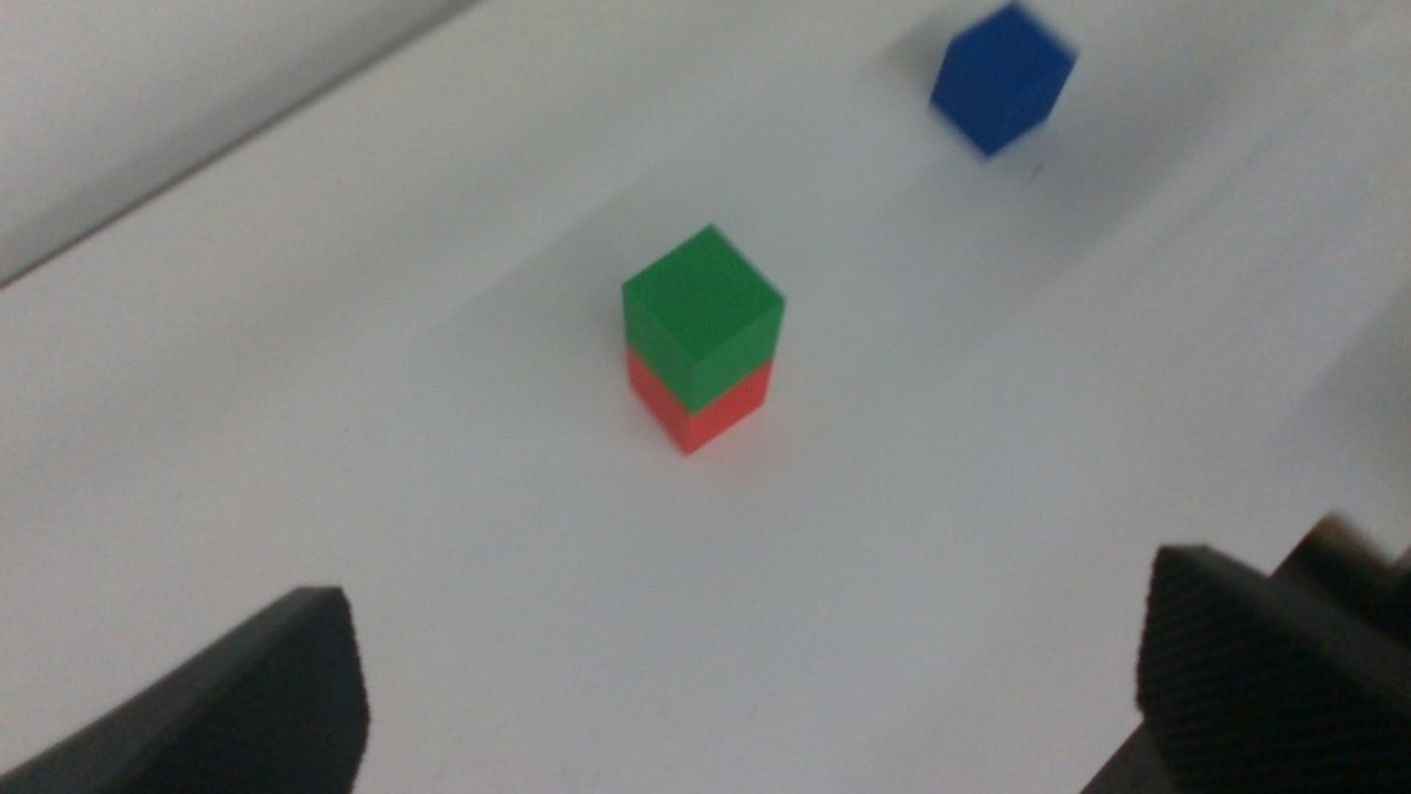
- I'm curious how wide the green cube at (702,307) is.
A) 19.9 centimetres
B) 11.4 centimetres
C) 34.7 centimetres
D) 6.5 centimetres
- D) 6.5 centimetres
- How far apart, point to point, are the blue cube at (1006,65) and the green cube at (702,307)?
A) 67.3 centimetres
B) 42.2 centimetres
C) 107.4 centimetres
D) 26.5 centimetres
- D) 26.5 centimetres
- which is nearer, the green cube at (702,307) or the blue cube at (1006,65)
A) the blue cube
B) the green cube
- B) the green cube
